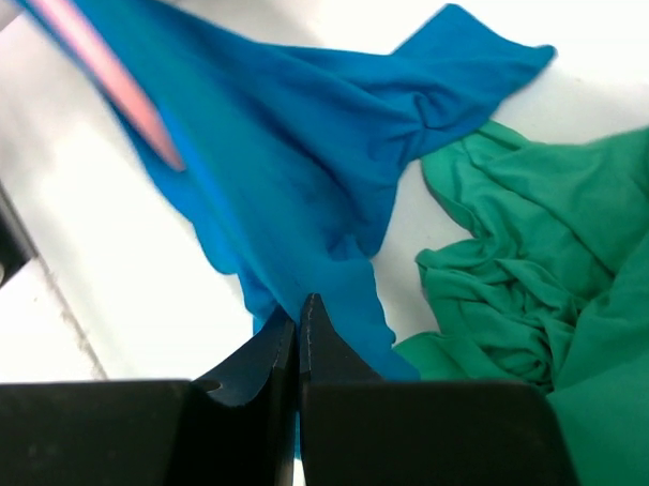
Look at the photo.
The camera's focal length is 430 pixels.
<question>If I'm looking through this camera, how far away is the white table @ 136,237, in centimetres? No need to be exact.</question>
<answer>Roughly 46 centimetres from the viewpoint.</answer>
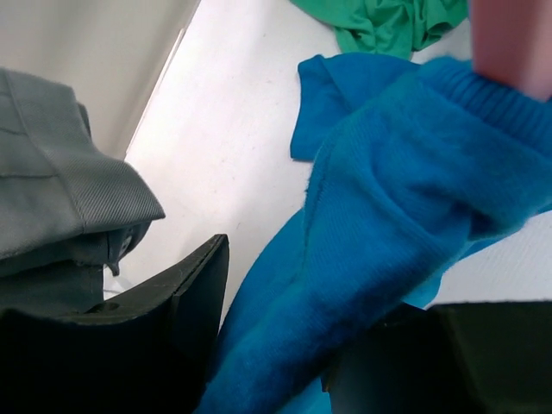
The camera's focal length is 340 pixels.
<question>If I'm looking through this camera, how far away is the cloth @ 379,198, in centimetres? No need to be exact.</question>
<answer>Roughly 10 centimetres from the viewpoint.</answer>
